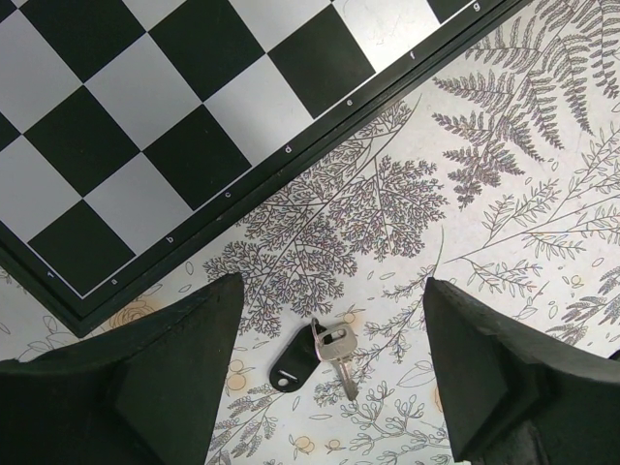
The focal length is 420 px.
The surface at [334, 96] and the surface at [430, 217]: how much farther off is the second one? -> 1.5 in
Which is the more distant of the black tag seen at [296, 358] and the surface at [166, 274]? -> The black tag seen at [296, 358]
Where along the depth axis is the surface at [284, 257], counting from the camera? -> 9.1 in
